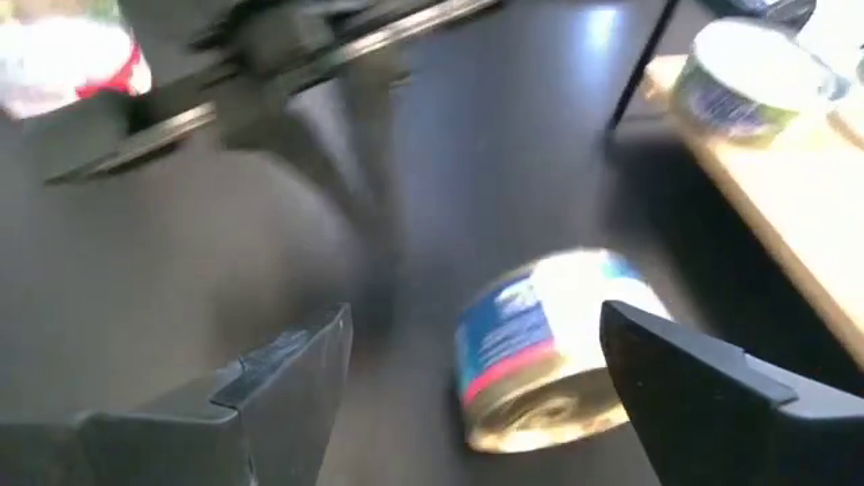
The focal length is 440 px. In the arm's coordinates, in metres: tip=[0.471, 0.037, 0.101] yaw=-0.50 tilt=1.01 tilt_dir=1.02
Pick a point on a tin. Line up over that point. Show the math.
Tin: pixel (554, 358)
Where the gripper would land: (457, 396)
Offset right in the picture ≈ 0.028 m
Offset up in the picture ≈ 0.004 m
Picture right, in the arm's axes = (cos(yaw), sin(yaw)) = (cos(-0.50), sin(-0.50)) = (0.878, -0.479)
Picture up, in the arm's axes = (-sin(yaw), cos(yaw)) = (0.479, 0.878)
Move = offset right × picture right + offset up × picture up = 0.028 × (0.878, -0.479) + 0.004 × (0.479, 0.878) = (0.027, -0.010) m
Target = tip + move = (0.471, 0.037) + (0.027, -0.010) = (0.498, 0.027) m
Length of the move = √(0.027² + (-0.010)²) = 0.029 m
Lined up before the move (within 0.02 m)? 0.029 ≥ 0.02, so no
